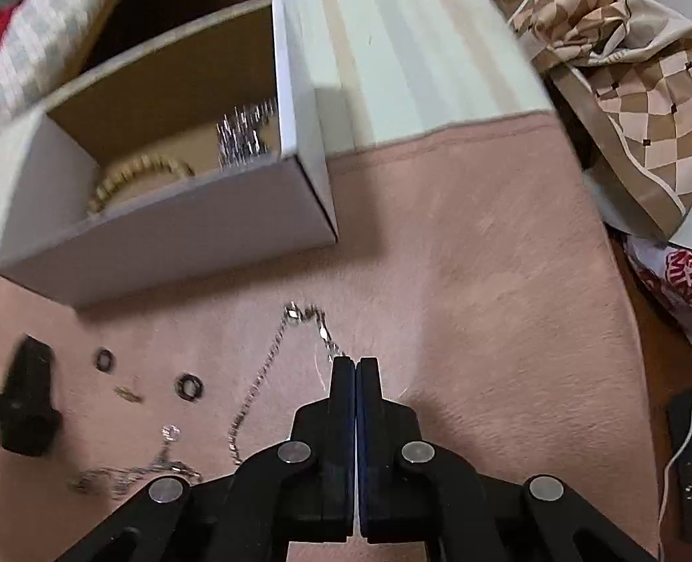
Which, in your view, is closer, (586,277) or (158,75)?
(586,277)

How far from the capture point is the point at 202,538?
2.52 inches

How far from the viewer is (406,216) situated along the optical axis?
0.638ft

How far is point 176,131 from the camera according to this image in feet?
0.828

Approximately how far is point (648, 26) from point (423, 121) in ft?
1.922

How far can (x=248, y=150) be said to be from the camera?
0.228 meters

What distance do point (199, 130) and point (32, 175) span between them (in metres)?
0.116

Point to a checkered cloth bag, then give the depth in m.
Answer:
(638,97), 0.456 m

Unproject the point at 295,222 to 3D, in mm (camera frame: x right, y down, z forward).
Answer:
(-22, -25, 176)

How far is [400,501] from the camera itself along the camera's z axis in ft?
0.230

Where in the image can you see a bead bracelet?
(137, 181)

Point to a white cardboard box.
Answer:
(197, 224)

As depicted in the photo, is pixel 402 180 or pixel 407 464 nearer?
pixel 407 464

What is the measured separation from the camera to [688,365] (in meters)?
0.482

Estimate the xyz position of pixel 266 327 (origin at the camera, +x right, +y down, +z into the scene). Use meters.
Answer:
(-0.037, 0.022, 0.190)

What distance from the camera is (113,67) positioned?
19.5 cm

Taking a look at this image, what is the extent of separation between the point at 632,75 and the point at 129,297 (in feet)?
2.295

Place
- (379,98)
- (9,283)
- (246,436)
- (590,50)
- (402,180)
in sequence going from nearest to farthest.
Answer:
(246,436) < (402,180) < (379,98) < (9,283) < (590,50)

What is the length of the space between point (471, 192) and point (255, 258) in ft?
0.364

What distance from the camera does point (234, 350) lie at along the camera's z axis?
18.9 cm

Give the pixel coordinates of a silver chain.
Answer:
(257, 385)
